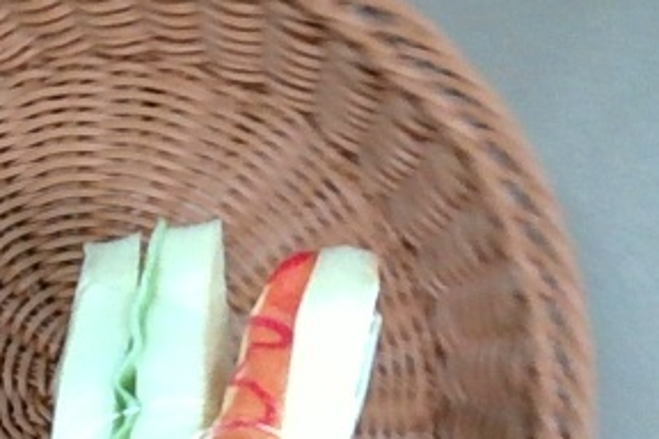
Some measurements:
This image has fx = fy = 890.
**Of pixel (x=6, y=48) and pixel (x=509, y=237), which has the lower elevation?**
pixel (x=6, y=48)

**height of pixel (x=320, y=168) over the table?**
roughly 0.7 inches

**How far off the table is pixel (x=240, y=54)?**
roughly 1.1 inches

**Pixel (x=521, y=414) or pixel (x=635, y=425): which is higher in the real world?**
pixel (x=521, y=414)

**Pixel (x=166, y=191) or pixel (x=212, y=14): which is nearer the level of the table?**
pixel (x=166, y=191)

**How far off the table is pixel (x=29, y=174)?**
roughly 0.7 inches

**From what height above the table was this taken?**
roughly 11.9 inches

